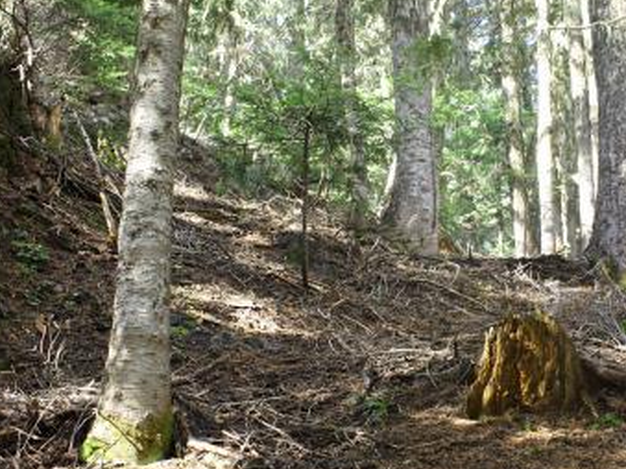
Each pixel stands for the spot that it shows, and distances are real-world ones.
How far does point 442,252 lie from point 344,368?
19.8 feet

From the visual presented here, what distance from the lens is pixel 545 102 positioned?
1765 centimetres

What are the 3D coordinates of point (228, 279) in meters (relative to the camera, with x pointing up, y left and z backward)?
(-0.45, 0.83, -8.36)

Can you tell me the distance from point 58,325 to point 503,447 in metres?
3.31

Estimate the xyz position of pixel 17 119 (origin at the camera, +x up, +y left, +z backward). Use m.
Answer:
(1.12, 2.87, -8.38)

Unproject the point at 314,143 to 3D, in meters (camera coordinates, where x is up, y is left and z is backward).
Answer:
(0.95, -0.03, -8.70)

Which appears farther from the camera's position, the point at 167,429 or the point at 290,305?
the point at 290,305

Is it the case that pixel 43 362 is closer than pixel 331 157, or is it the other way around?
pixel 43 362

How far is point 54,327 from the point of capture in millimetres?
6246

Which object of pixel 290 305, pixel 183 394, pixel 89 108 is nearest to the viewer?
pixel 183 394

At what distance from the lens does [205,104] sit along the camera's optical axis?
9328 mm

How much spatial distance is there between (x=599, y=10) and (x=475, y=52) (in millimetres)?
13728

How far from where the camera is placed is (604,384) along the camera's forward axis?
6007 mm

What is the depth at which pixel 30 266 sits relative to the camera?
6.93 meters

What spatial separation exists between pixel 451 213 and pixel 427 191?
41.7ft

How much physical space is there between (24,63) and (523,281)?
250 inches

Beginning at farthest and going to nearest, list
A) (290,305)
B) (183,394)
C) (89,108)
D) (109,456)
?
(89,108) > (290,305) > (183,394) > (109,456)

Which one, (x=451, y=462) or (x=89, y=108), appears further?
(x=89, y=108)

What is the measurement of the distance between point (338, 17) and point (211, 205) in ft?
10.9

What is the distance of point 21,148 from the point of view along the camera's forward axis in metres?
8.17

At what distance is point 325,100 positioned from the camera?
26.6 ft

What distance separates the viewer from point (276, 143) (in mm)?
8822

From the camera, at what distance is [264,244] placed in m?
9.81
